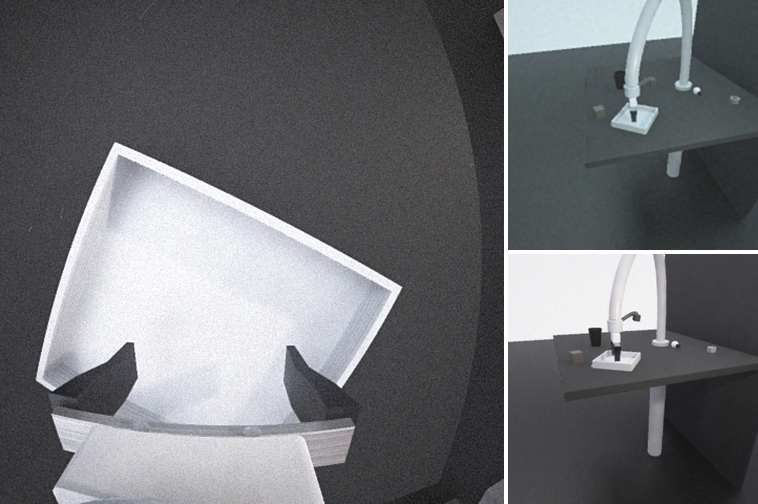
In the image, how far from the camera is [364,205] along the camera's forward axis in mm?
157

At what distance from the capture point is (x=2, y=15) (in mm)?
123

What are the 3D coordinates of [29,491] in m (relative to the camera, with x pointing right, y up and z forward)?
(-0.225, -0.254, 0.179)

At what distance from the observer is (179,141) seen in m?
0.15

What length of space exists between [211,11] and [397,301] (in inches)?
8.10

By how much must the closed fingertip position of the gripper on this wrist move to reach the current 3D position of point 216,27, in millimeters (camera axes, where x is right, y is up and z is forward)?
(2, 186, -1)

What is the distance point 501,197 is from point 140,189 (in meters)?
1.32

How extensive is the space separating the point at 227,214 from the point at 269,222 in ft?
0.10

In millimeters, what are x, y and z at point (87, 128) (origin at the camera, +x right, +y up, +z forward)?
(-93, 71, 144)

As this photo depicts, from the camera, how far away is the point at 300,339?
162mm

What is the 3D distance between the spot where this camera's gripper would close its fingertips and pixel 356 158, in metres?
0.13

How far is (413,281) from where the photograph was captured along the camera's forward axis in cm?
16.5

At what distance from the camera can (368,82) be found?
148 millimetres

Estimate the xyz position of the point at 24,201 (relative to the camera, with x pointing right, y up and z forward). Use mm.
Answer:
(-140, 32, 146)

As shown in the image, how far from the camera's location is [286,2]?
0.14 metres

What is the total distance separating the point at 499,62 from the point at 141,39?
1.56 metres

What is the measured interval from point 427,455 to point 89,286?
0.30m

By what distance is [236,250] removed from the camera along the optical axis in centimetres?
15.4

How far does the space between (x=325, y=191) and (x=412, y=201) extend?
55 mm

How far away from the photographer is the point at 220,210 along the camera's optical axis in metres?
0.15
